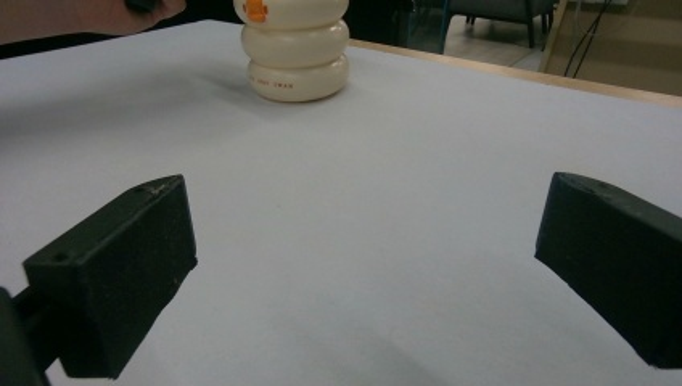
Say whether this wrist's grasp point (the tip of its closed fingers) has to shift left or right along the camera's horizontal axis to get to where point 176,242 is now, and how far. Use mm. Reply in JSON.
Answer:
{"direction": "left", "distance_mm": 47}

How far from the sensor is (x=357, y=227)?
194 mm

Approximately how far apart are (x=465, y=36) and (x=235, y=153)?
3.468 meters

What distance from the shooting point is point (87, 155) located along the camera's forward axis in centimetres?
26.6

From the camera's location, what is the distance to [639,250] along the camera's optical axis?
65 millimetres

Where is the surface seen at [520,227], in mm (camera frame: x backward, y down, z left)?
(-189, 19, -97)

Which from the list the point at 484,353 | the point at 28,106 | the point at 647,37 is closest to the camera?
the point at 484,353

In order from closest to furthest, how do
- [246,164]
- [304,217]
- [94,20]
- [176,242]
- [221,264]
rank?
[176,242] → [221,264] → [304,217] → [246,164] → [94,20]

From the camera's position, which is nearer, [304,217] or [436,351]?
[436,351]

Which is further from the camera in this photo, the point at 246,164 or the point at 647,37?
the point at 647,37

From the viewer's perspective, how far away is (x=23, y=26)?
0.274 meters

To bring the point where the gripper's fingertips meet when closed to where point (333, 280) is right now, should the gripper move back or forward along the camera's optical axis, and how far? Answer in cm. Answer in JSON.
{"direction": "forward", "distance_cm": 5.3}

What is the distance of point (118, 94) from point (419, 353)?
1.280ft

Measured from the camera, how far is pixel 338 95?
0.348 meters

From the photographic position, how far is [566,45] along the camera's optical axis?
4.152 feet

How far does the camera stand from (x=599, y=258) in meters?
0.074

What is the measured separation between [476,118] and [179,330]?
26.7 centimetres

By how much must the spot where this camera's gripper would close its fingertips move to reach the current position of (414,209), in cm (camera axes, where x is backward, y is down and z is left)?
(-9.1, 0.4, -3.4)

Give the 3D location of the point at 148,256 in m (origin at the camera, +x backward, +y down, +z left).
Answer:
(-0.070, 0.013, 0.039)

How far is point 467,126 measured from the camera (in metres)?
0.286

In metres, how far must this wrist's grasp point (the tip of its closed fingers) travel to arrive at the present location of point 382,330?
0.059

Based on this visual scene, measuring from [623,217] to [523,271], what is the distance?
0.106m

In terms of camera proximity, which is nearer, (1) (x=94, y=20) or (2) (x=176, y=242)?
(2) (x=176, y=242)

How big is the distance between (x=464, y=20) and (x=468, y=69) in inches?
152.77

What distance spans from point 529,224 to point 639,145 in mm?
138

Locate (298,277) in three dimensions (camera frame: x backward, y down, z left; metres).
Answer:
(-0.167, 0.041, 0.020)

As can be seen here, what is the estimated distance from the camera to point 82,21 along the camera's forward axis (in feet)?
0.961
